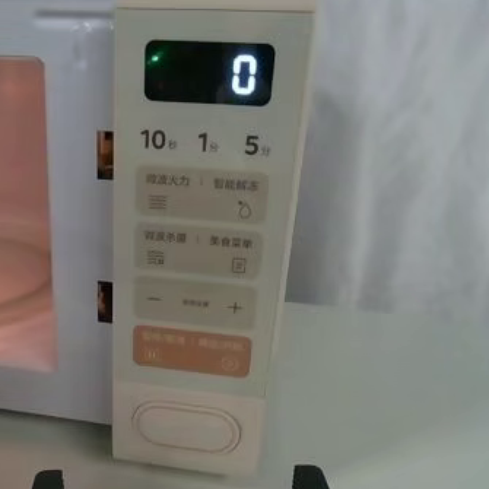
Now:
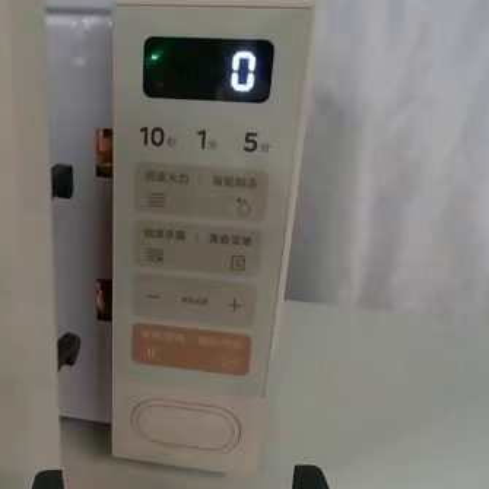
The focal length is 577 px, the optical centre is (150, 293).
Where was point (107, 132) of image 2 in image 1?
[108, 134]
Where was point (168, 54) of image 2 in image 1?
[169, 57]
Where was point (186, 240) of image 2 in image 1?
[186, 242]
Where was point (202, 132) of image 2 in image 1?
[203, 135]
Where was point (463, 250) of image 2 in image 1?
[463, 252]
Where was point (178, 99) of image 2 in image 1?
[179, 103]
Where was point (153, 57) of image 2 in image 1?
[154, 60]
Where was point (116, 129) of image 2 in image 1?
[116, 131]
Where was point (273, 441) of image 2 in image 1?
[273, 443]
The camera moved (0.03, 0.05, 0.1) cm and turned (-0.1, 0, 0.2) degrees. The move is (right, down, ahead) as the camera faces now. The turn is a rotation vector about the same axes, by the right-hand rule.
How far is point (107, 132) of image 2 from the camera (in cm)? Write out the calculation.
Match in image 1: (108, 134)
Lens distortion: small
Without the rotation = (108, 134) rotated by (0.1, 0, -0.2) degrees = (107, 133)
Parallax in y = 133 - 132 = 1 px, too small to triangulate
Estimated depth ≈ 25.6 cm
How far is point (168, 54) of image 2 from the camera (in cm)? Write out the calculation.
Match in image 1: (169, 57)
Lens distortion: small
Without the rotation = (169, 57) rotated by (0.1, 0, -0.2) degrees = (168, 56)
Parallax in y = 56 - 54 = 2 px, too small to triangulate
Estimated depth ≈ 23.4 cm
